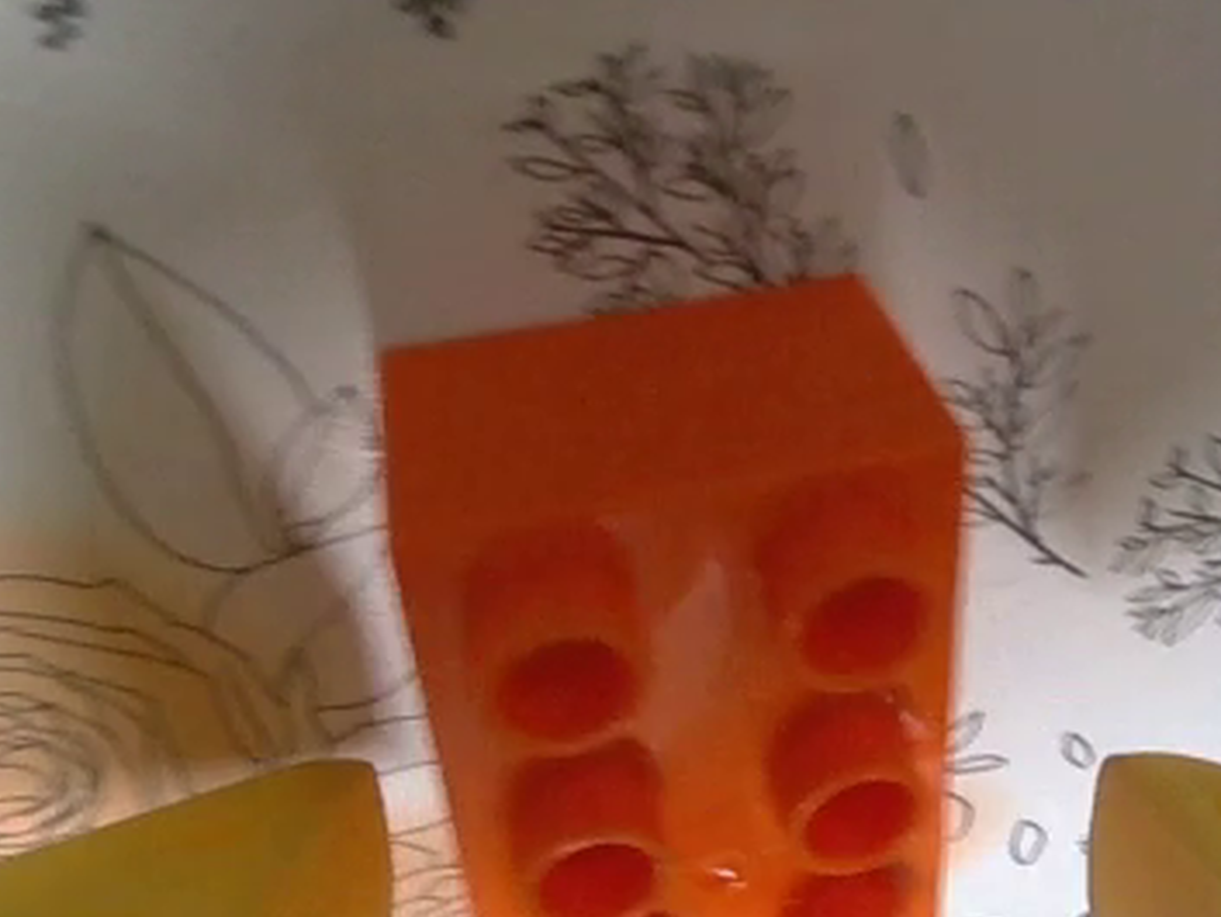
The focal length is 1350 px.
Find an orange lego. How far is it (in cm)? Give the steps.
Location: (679, 520)
Edge pixels: (434, 725), (954, 642)
Apparent span = sqrt((954 - 434)^2 + (725 - 642)^2) = 527 px
Real span: about 3.0 cm
Depth = focal length * real span / apparent span = 1350 * 3.0 / 527 = 7.7 cm
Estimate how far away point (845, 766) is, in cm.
8.0
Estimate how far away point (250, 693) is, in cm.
9.5
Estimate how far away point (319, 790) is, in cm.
8.3
